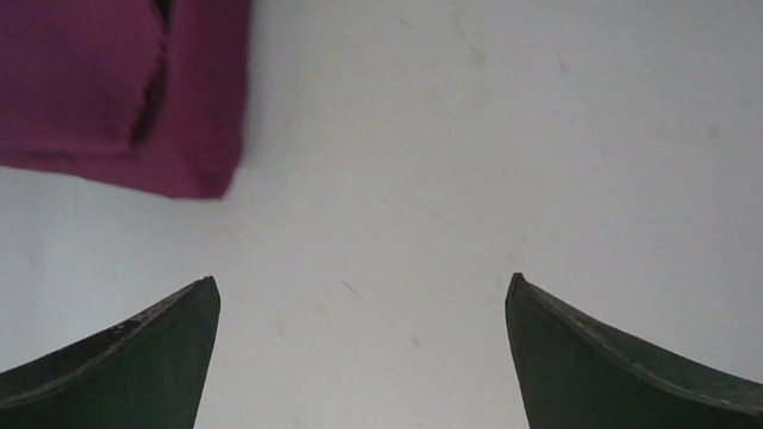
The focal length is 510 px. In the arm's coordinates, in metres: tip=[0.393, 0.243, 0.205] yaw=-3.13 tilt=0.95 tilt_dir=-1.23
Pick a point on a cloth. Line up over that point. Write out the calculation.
Cloth: pixel (59, 56)
Going straight down, the gripper lands at: (486, 257)
Gap right in the picture ≈ -0.289 m
Gap up in the picture ≈ 0.144 m
Picture right, in the arm's axes = (cos(yaw), sin(yaw)) = (cos(-3.13), sin(-3.13)) = (-1.000, -0.012)
Picture up, in the arm's axes = (-sin(yaw), cos(yaw)) = (0.012, -1.000)
Move = gap right × picture right + gap up × picture up = -0.289 × (-1.000, -0.012) + 0.144 × (0.012, -1.000) = (0.291, -0.141) m
New position = tip + move = (0.393, 0.243) + (0.291, -0.141) = (0.684, 0.102) m
Length of the move = √(0.291² + (-0.141)²) = 0.323 m
Lined up to begin with (within 0.02 m)? 0.323 ≥ 0.02, so no
